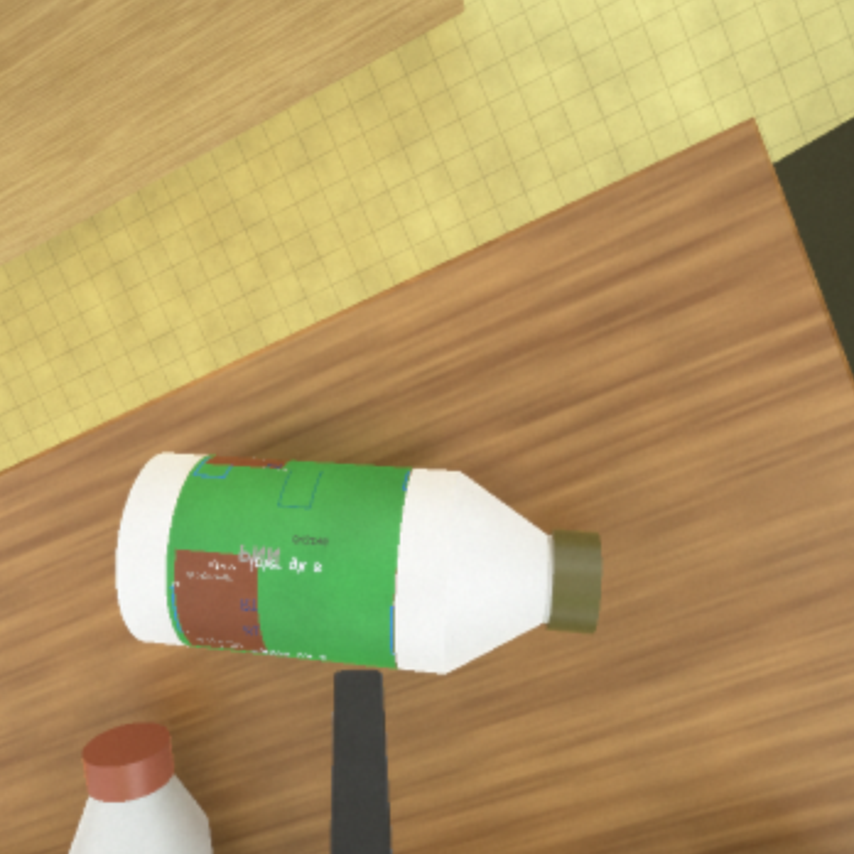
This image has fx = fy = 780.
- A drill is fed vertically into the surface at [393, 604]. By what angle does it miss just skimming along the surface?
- 88°
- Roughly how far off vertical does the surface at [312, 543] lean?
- 64°
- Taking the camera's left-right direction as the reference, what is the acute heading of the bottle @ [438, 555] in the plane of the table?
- 2°
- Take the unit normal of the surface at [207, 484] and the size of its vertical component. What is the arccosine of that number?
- 58°
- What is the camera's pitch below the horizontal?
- 80°
